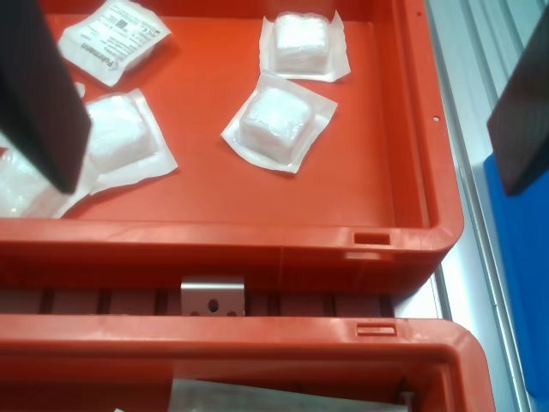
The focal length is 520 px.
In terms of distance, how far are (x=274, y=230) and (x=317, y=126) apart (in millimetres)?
158

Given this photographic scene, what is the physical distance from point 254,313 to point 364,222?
4.34 inches

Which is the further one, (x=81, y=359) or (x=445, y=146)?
(x=445, y=146)

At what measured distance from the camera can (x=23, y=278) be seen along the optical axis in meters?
0.354

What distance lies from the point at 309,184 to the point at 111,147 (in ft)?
0.513

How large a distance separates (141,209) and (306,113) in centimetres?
15.1

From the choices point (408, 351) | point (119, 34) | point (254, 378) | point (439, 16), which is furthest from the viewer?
point (439, 16)

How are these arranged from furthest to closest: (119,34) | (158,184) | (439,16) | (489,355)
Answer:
(439,16)
(119,34)
(158,184)
(489,355)

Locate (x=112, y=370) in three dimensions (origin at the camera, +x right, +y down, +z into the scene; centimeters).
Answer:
(-9.7, 10.2, 31.6)

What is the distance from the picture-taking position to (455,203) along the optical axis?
324 mm

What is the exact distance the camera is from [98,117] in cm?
40.8

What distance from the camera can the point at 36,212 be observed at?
0.380m

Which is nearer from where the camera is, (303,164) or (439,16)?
(303,164)

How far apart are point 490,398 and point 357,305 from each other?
0.395 feet

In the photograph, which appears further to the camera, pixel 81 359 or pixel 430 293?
pixel 430 293

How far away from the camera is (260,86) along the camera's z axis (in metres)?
0.454

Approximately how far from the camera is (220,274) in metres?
0.340

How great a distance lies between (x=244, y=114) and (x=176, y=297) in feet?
0.502

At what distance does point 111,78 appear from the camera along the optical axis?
1.459ft

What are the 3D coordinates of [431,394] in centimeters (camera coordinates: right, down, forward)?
(9.1, 11.2, 30.4)

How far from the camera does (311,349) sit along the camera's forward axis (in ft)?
0.918

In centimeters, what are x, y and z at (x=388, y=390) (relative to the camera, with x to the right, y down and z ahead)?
(7.2, 12.2, 33.7)

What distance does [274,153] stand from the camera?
42.0 centimetres
